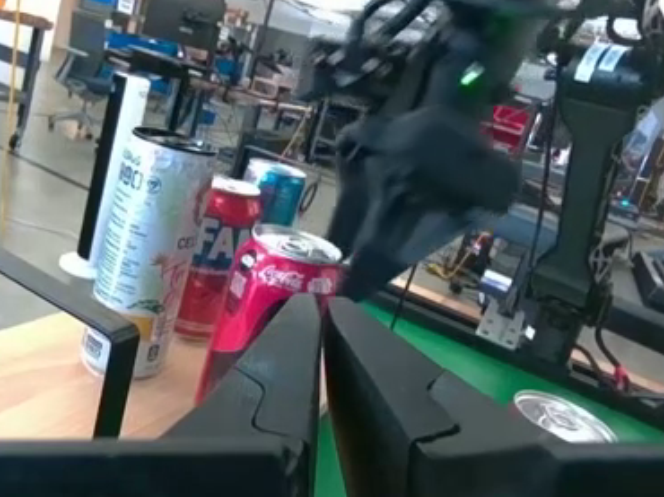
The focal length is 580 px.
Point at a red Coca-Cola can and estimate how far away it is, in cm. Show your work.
Location: (234, 196)
Edges: (199, 340), (240, 182)
Size in the image = sqrt((240 - 199)^2 + (340 - 182)^2) = 163 px
True size: about 12.6 cm
Depth = focal length * true size / size in the image = 580 * 12.6 / 163 = 44.8 cm
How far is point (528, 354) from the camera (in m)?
0.72
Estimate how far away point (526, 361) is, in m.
0.72
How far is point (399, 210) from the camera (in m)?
0.28
